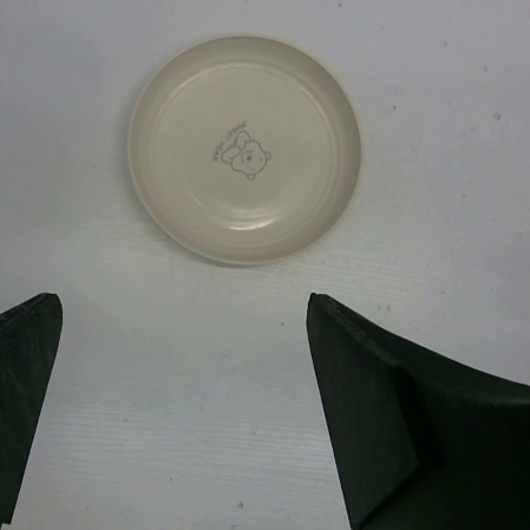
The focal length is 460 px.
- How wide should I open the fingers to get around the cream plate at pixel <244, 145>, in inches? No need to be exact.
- roughly 8 inches
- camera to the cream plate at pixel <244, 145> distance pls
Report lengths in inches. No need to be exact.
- Estimated at 16 inches.
